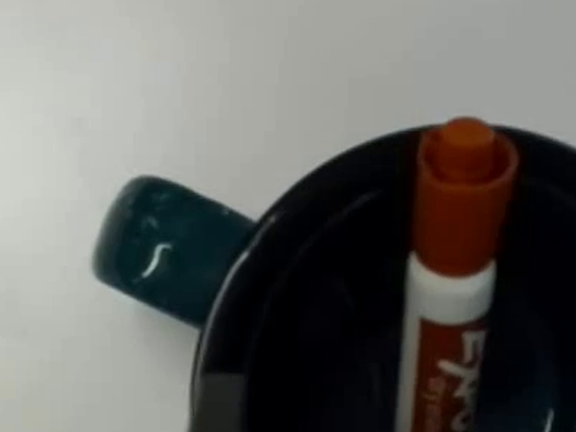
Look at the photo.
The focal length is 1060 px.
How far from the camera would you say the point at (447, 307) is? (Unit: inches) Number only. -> 7.9
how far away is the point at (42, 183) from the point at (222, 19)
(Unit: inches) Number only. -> 2.6
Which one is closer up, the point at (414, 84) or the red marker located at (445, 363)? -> red marker located at (445, 363)
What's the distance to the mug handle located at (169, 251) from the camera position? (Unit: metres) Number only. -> 0.211
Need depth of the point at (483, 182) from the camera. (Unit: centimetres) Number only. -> 18.5
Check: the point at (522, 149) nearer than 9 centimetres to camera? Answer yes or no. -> no
